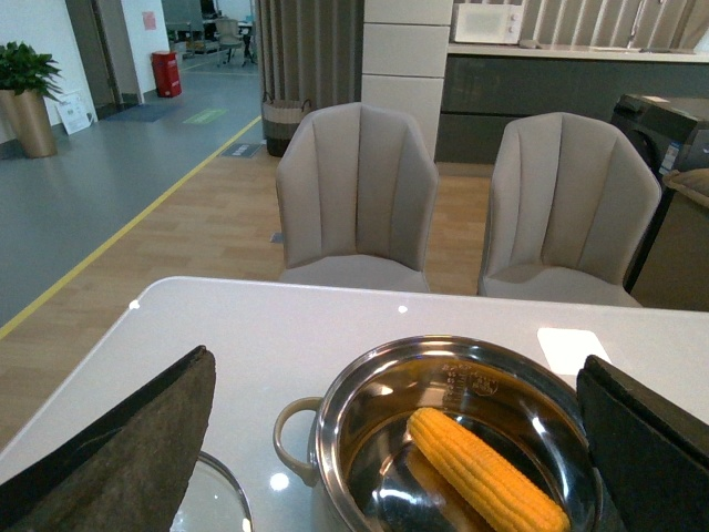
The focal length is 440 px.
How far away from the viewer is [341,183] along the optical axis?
1385 mm

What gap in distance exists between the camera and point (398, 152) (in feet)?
4.340

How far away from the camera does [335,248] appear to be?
4.889 feet

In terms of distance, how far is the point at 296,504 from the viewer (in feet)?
1.473

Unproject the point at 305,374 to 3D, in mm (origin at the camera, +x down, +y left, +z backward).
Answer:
(141, 67, -615)

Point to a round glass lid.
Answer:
[218,502]

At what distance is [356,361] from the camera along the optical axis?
0.423 m

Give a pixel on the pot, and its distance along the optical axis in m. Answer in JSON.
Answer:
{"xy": [330, 436], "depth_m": 0.362}

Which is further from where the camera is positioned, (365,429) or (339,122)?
(339,122)

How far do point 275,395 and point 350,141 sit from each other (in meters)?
0.951

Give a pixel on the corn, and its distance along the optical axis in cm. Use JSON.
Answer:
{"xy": [482, 471], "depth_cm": 38.3}

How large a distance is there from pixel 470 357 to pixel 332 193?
1020 millimetres

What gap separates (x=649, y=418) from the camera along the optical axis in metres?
0.079

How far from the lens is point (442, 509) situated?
0.395 meters

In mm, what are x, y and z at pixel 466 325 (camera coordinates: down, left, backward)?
(86, -184, -716)

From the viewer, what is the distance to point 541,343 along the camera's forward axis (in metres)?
0.685

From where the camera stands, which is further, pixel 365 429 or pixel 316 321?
pixel 316 321

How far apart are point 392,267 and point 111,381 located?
0.957 meters

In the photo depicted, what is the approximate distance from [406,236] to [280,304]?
71.7 centimetres

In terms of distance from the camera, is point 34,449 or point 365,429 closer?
point 365,429
